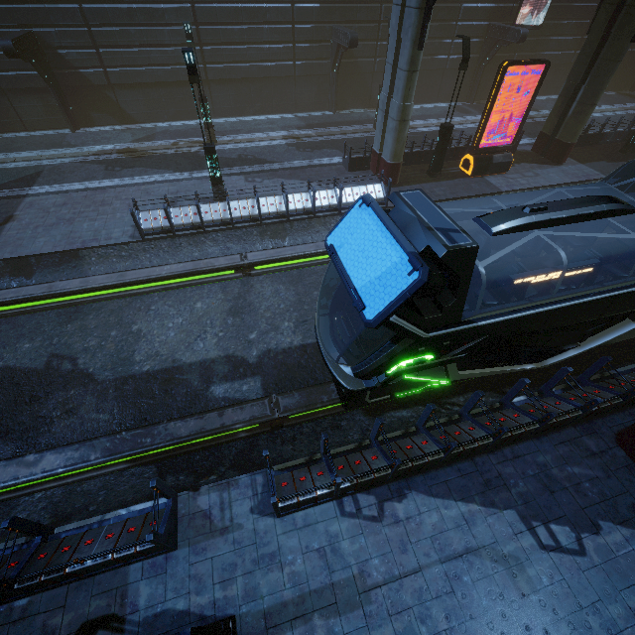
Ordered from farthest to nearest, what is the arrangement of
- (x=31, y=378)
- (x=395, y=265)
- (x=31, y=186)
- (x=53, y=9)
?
(x=53, y=9) → (x=31, y=186) → (x=31, y=378) → (x=395, y=265)

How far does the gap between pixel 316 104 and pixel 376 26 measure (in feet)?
19.9

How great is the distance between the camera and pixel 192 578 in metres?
5.82

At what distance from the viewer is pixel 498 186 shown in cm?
1656

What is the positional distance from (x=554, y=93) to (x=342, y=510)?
39.1 meters

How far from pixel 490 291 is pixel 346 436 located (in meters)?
4.92

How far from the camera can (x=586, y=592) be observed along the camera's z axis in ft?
18.9

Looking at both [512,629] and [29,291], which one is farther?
[29,291]

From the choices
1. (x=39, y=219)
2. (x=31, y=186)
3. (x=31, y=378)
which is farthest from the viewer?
(x=31, y=186)

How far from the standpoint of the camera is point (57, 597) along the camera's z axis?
221 inches

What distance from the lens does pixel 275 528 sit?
6359 millimetres

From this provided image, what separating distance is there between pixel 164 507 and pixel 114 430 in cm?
348

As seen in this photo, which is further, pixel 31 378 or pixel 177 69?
pixel 177 69

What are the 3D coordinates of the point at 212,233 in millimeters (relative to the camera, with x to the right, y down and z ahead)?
(-4453, -3567, 13508)

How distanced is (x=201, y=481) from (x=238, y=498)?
119 cm

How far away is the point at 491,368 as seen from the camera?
830 centimetres

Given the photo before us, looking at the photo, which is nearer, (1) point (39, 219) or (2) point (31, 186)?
(1) point (39, 219)

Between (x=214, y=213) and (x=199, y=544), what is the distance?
11.6m

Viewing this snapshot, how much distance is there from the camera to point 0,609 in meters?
5.50

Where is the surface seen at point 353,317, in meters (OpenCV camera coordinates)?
(0.95, 0.01, 8.37)

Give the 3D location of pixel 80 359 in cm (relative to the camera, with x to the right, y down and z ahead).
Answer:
(-765, 136, 1027)

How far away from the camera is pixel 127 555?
5.52 m

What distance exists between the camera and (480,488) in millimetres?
6902
